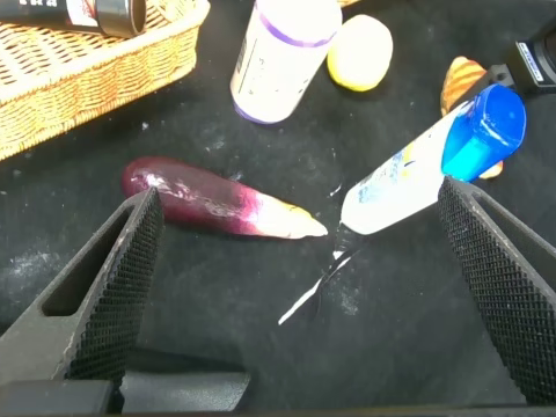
Measured from the camera, the point at (219, 231) is 29.4 centimetres away.
The segment joining the point at (181, 217) and the point at (436, 191) has a length of 18.0 centimetres.
Of the two, the point at (204, 30) and the point at (314, 293), the one nearest the camera is the point at (314, 293).
How much farther the point at (181, 217) is than the point at (141, 249) from the camera: 17.5 centimetres.
The point at (148, 105) appears at a camera distance of 32.6 centimetres.
Seen from the camera, the point at (436, 191) lies at a depth of 24.8 centimetres.
